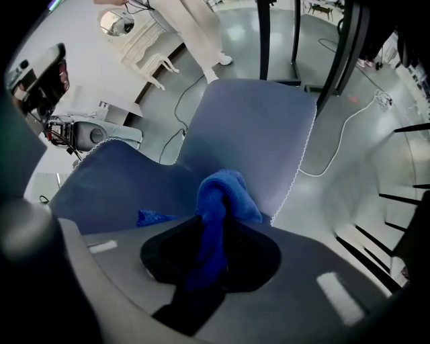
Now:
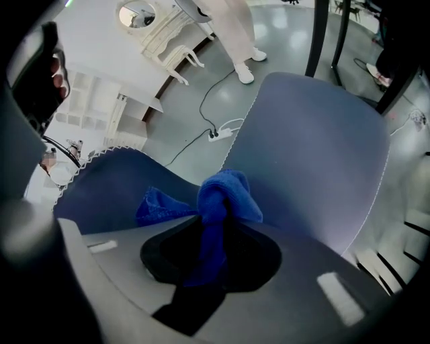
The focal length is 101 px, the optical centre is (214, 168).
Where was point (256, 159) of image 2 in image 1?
[197, 141]
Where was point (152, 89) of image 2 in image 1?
[132, 95]
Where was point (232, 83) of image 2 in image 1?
[203, 86]
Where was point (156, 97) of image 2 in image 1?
[136, 102]
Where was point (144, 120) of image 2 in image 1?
[125, 125]
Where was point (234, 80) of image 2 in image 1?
[205, 83]
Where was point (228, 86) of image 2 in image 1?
[199, 89]
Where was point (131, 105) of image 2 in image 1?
[112, 111]
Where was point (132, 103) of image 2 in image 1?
[114, 110]
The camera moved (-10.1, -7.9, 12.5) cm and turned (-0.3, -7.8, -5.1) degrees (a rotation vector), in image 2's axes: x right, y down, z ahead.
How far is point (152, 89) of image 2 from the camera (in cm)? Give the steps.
Match in image 1: (132, 95)
Lens distortion: too large to triangulate
Estimated depth ≈ 144.5 cm
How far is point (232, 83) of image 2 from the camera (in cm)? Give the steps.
Match in image 1: (203, 86)
Lens distortion: too large to triangulate
Estimated depth ≈ 79.1 cm
